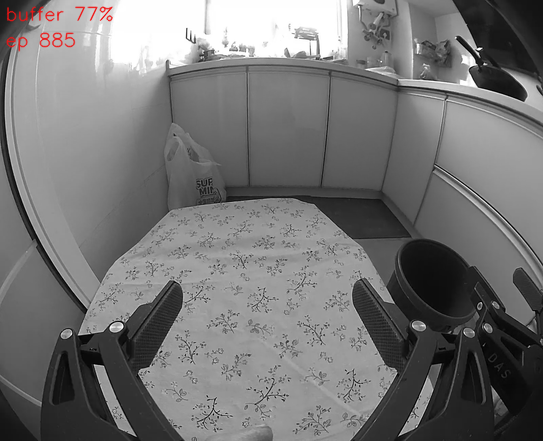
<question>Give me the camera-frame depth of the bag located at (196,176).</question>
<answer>Roughly 0.889 meters.</answer>
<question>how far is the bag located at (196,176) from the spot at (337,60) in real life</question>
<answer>Close to 0.941 meters.</answer>
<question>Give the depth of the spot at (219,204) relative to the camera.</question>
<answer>0.631 meters from the camera.</answer>
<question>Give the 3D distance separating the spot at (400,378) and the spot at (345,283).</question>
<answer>Roughly 0.364 meters.</answer>
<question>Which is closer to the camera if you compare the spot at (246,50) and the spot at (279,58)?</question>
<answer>It's the spot at (279,58).</answer>
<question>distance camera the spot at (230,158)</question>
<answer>The spot at (230,158) sits about 1.041 meters away.</answer>
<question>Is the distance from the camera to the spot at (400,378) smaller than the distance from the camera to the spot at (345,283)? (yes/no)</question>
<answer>yes</answer>
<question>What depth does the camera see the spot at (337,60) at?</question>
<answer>Depth: 0.792 meters.</answer>
